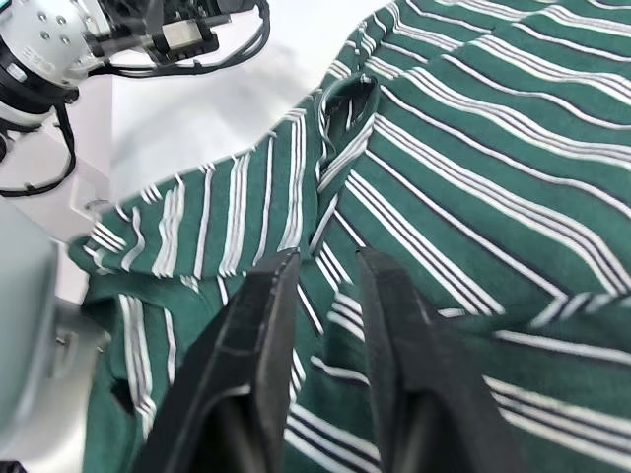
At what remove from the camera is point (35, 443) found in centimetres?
16.4

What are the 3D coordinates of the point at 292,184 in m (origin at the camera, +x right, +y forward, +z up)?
(-0.017, 0.184, 0.040)

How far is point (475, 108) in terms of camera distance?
16.0 centimetres

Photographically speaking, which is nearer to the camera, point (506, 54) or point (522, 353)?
point (522, 353)

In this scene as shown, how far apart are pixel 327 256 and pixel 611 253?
10.7 centimetres

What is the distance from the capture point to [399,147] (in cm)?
16.9

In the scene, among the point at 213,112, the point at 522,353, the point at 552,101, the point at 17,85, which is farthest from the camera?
the point at 213,112

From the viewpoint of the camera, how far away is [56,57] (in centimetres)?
20.2

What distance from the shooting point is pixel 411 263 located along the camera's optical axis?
0.431ft

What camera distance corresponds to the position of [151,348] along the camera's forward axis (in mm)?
166

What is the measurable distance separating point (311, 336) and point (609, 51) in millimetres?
203

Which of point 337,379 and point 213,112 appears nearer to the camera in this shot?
point 337,379

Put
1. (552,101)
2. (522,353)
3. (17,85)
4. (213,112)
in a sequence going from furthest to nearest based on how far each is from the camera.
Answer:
(213,112) → (17,85) → (552,101) → (522,353)

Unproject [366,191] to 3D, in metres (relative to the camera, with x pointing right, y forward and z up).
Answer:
(0.025, 0.161, 0.031)

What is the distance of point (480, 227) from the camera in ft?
0.414

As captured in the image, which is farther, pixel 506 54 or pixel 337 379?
pixel 506 54

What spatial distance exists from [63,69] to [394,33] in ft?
0.815

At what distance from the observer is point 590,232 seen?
0.106 m

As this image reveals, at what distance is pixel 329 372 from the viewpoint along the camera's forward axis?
0.392 ft

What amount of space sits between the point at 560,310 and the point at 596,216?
0.128 feet

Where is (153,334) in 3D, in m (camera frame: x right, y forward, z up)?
(-0.094, 0.170, -0.048)

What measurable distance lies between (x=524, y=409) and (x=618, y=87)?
0.485 ft

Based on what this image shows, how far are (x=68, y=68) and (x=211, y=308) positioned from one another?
0.206m
